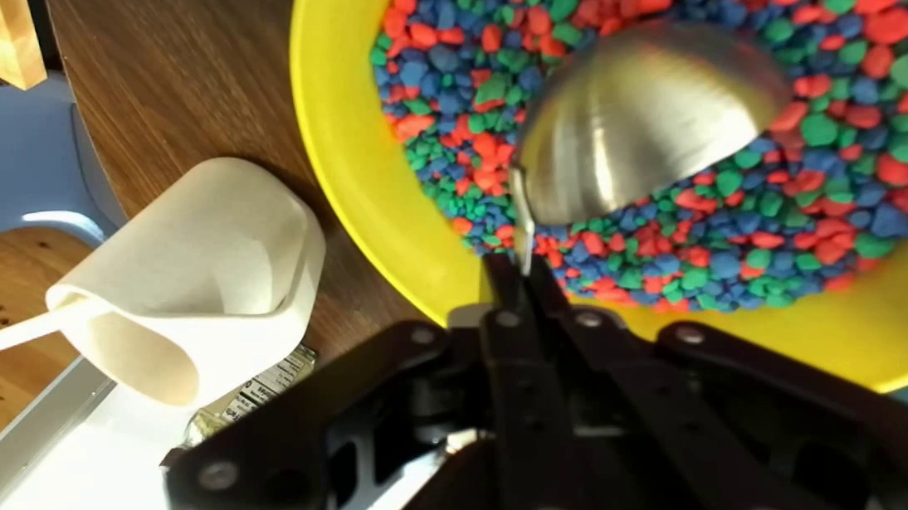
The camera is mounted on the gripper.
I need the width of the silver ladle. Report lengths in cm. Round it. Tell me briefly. Best guess: 4 cm.
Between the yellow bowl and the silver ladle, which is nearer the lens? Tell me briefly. the silver ladle
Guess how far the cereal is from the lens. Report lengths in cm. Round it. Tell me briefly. 18 cm or so.
